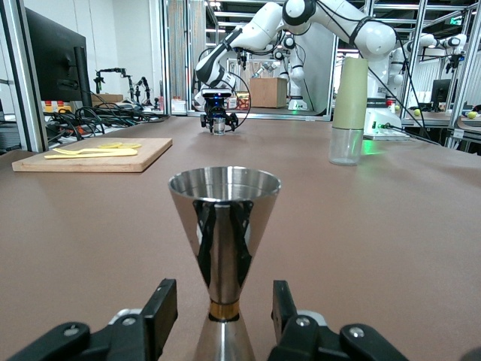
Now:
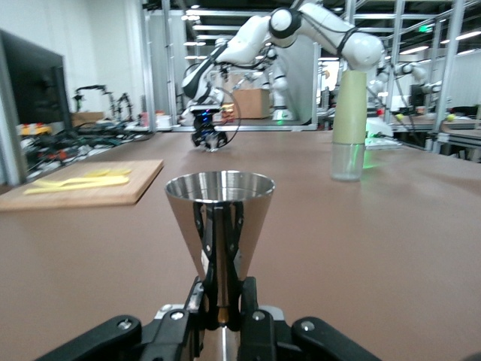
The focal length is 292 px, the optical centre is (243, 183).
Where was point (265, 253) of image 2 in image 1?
hidden
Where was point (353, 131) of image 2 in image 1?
[352, 117]
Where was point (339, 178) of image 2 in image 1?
[337, 162]
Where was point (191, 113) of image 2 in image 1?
[203, 96]
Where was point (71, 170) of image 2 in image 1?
[86, 142]
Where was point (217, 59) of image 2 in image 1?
[231, 44]
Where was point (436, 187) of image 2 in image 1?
[430, 174]
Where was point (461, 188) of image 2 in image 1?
[454, 176]
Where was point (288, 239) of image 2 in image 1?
[274, 206]
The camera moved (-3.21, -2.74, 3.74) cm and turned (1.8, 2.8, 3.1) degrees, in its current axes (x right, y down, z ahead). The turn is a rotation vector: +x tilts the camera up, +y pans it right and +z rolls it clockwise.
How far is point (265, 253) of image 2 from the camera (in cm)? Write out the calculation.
Match in image 1: hidden, so can't triangulate
Depth by eye: about 33.8 cm
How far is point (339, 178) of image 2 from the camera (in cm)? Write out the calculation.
Match in image 1: (337, 162)
Lens distortion: small
Corrected for the turn = (337, 162) rotated by (-1.8, -2.8, -3.1) degrees = (320, 167)
Shift in x = 320 - 339 = -19 px
Pixels from centre = 320 - 243 = 77 px
Depth = (focal length * move right - pixels from centre * move ahead) / shift = (292 * (-3.21) - 77 * 3.74) / (-19) = (-937.32 - 287.98) / (-19) = -1225.3 / (-19) = 64.5 cm
